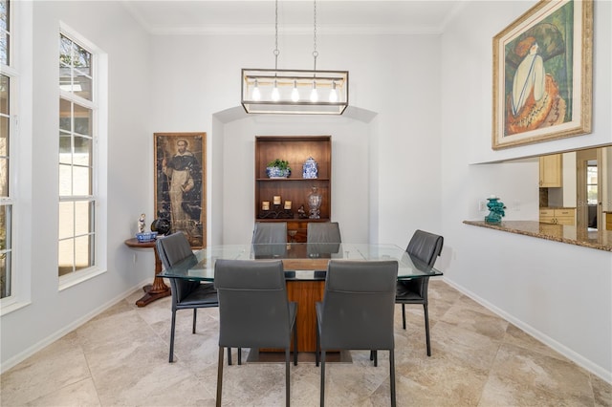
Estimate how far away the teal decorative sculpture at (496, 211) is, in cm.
335.4
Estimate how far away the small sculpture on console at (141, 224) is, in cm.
372.3
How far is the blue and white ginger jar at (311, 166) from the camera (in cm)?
447.3
